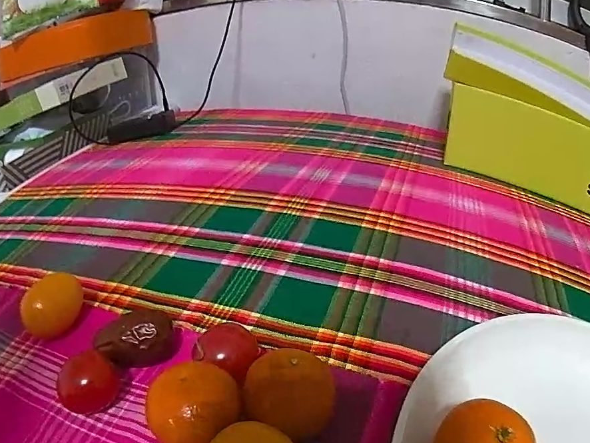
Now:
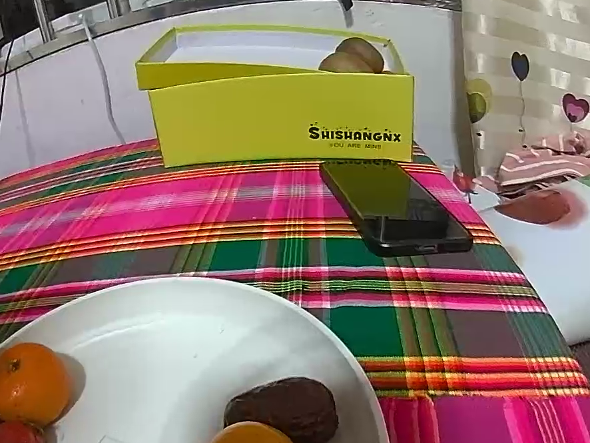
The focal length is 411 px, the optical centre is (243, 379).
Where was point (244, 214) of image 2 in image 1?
[567, 258]
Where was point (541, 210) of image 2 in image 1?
out of view
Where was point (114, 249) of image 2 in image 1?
[459, 246]
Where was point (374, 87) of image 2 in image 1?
out of view
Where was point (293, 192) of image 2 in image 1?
out of view
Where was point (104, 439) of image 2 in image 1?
out of view
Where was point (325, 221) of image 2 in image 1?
out of view
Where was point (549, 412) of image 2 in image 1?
out of view
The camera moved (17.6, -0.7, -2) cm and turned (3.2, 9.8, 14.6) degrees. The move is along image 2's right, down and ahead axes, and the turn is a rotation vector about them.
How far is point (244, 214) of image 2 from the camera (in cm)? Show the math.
In image 1: (567, 258)
Lens distortion: too large to triangulate
Estimated depth ≈ 29.6 cm
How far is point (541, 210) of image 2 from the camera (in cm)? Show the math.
In image 1: out of view, so can't triangulate
Estimated depth ≈ 29.5 cm
